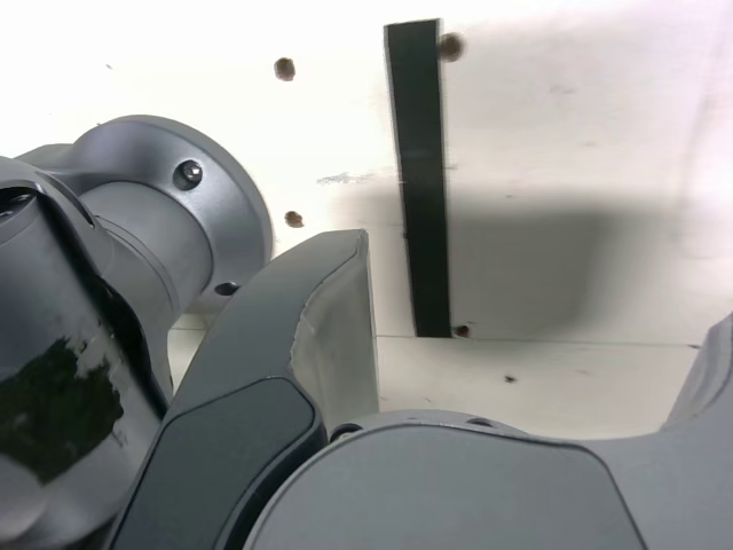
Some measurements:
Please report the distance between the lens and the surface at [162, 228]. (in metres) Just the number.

0.182

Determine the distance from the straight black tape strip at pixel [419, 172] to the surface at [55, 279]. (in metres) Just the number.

0.137

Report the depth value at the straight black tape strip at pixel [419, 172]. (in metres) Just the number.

0.190

